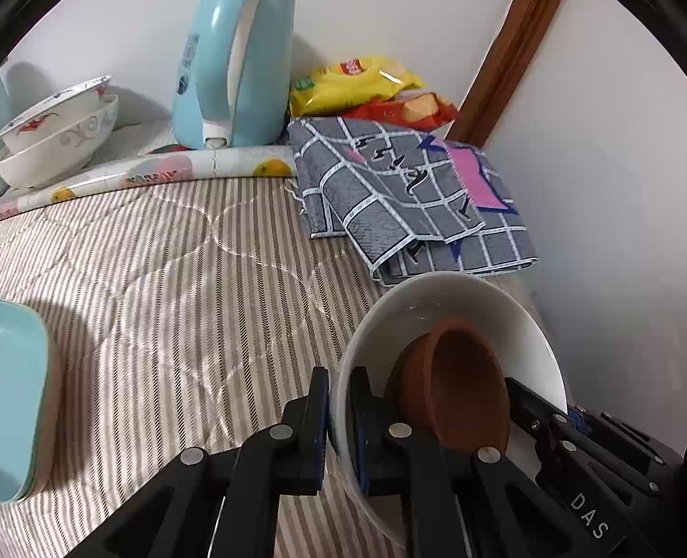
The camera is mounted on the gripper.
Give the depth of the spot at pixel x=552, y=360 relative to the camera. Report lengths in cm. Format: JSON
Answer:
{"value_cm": 11.8}
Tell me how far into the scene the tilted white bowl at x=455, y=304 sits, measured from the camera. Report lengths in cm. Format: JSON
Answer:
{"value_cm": 13.7}
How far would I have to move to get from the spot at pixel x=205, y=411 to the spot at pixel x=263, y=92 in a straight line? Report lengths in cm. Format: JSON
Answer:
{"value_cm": 30.5}
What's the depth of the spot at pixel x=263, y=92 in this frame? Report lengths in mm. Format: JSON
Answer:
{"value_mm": 258}
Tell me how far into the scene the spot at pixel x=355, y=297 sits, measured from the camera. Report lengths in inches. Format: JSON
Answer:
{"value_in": 9.0}
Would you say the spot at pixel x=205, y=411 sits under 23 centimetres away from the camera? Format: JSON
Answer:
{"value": true}
